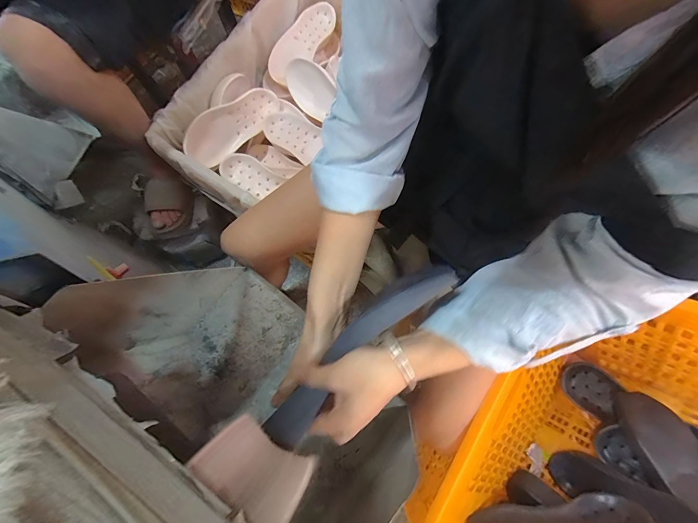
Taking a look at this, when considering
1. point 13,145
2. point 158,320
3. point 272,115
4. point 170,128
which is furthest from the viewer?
point 272,115

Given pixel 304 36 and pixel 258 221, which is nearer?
pixel 258 221

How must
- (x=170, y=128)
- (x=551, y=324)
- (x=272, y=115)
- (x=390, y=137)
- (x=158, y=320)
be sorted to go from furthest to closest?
(x=272, y=115), (x=170, y=128), (x=158, y=320), (x=390, y=137), (x=551, y=324)

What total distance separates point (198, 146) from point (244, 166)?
105 mm

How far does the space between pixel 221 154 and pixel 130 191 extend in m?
0.54

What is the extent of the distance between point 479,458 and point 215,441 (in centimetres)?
46.1

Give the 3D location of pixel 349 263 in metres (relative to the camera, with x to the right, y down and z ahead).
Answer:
(0.001, 0.003, 0.349)

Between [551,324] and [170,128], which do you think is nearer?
[551,324]

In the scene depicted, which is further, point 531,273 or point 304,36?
point 304,36

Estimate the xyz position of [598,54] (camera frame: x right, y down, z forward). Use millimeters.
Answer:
(138, -115, 181)

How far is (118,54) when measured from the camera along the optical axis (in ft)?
1.82

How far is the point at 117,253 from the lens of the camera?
0.83m

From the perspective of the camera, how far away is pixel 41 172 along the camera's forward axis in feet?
2.00

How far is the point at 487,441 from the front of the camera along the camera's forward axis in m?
0.52

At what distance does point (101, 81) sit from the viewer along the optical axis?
0.55m

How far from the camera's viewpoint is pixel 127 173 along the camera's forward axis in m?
1.12

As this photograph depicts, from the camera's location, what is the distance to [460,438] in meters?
0.49

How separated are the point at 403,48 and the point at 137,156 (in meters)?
1.21

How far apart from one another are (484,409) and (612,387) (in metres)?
0.38

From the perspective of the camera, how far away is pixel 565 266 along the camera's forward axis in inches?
11.09

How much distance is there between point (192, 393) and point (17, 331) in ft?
1.55

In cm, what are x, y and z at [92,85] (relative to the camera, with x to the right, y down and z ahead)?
(-43.0, -29.5, 54.5)

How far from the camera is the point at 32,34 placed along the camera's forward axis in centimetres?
46.3
